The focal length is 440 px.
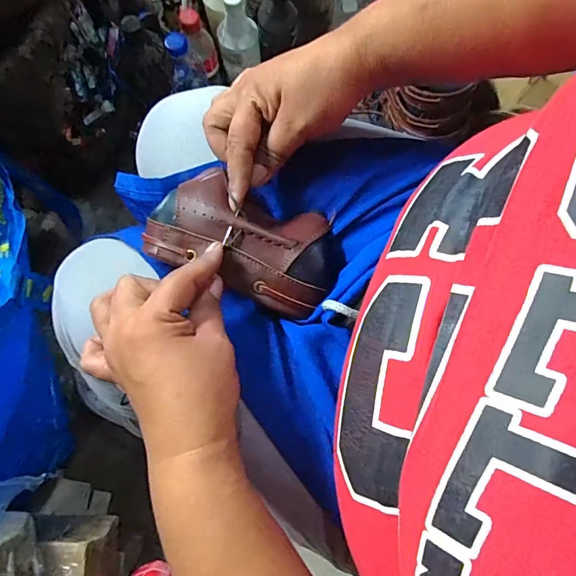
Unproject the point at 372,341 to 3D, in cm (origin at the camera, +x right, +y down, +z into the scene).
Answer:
(4.4, 2.8, 22.6)

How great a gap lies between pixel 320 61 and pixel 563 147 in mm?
174

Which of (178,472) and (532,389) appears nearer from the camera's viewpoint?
(532,389)

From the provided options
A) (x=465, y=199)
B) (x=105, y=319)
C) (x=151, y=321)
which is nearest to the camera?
(x=465, y=199)

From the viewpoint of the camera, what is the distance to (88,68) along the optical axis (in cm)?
75.5

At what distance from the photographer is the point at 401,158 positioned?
0.337 metres

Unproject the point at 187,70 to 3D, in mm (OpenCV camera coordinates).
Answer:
(-164, -355, 717)

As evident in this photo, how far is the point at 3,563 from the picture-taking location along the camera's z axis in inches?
17.21

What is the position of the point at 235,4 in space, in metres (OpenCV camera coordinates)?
(-0.080, -0.428, 0.662)

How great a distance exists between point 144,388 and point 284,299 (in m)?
0.113

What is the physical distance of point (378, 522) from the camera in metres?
0.207

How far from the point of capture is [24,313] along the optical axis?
0.449 metres

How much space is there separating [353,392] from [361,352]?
0.070 ft

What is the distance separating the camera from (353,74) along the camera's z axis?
284 millimetres

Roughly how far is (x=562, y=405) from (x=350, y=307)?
17.8 cm

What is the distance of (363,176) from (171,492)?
25.3cm

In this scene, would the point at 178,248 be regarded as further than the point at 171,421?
Yes

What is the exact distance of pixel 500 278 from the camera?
0.508ft

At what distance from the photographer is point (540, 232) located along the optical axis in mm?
151

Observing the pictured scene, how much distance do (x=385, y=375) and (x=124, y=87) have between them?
2.490 ft

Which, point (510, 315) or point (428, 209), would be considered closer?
point (510, 315)

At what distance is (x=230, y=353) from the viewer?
262 mm

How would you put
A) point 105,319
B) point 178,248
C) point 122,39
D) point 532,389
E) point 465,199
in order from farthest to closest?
point 122,39, point 178,248, point 105,319, point 465,199, point 532,389
